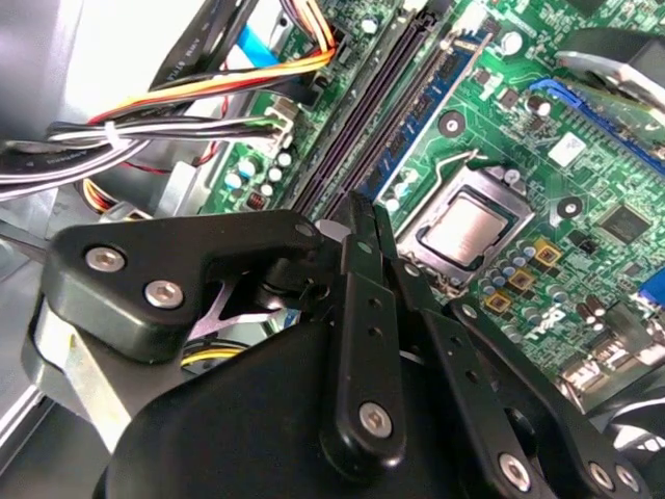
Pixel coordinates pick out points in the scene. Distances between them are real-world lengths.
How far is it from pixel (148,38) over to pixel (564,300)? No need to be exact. Roughly 25 centimetres in a straight line.
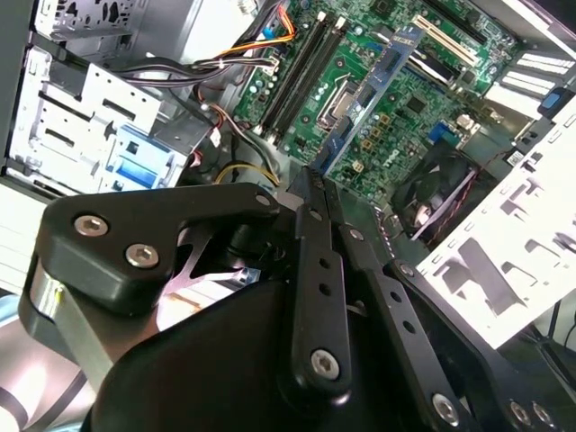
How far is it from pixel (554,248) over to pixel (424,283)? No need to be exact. Roughly 54 centimetres in a straight line.
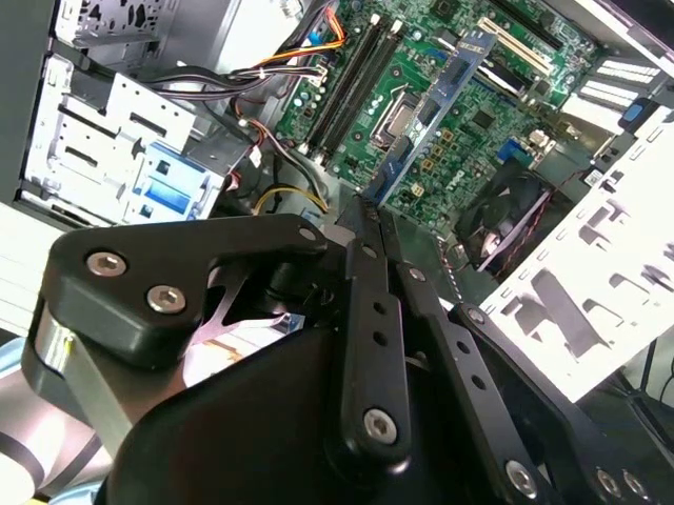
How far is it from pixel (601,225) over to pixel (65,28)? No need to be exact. Roughly 56 centimetres in a straight line.
